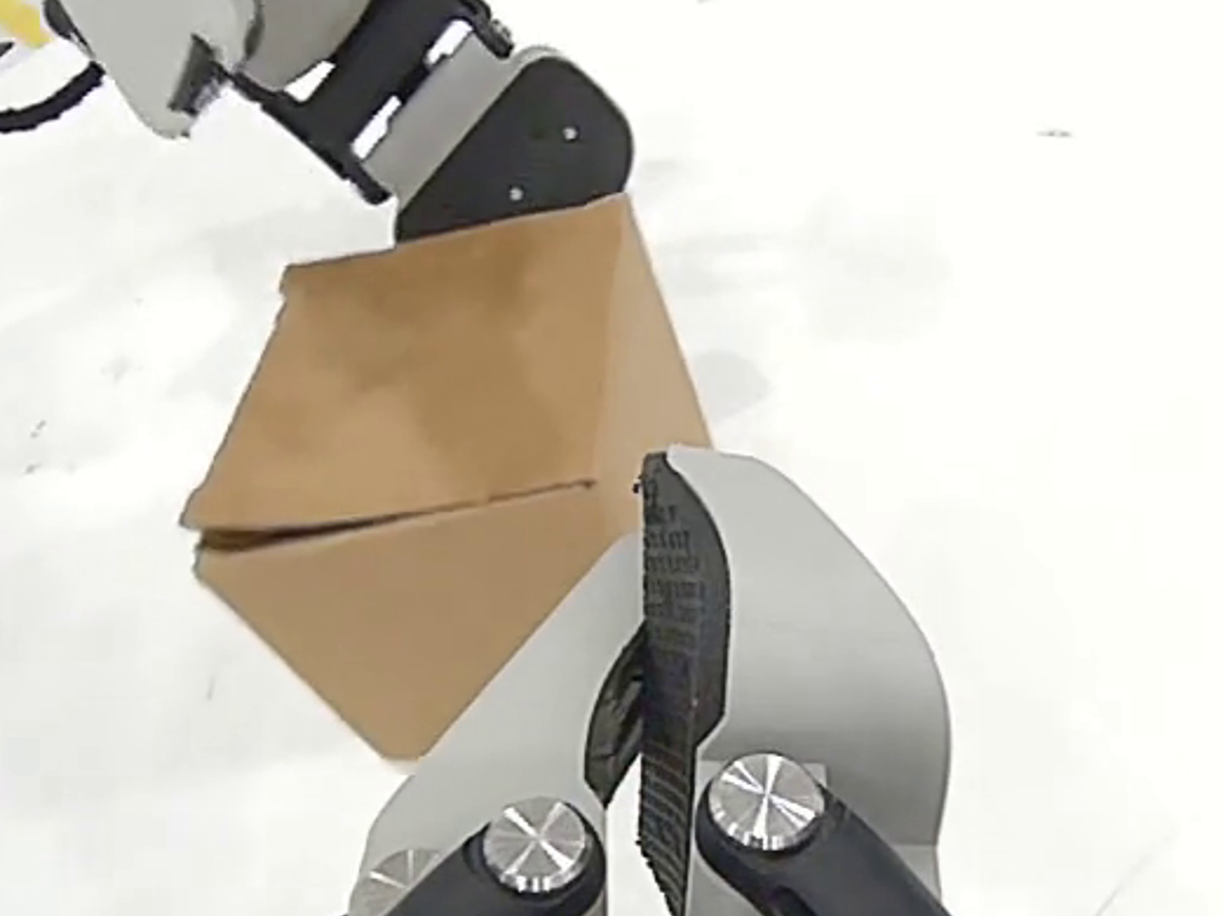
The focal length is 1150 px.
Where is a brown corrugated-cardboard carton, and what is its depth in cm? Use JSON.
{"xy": [444, 423], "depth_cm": 20.5}
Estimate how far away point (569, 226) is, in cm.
23.6
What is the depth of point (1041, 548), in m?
0.248
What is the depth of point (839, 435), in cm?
28.6
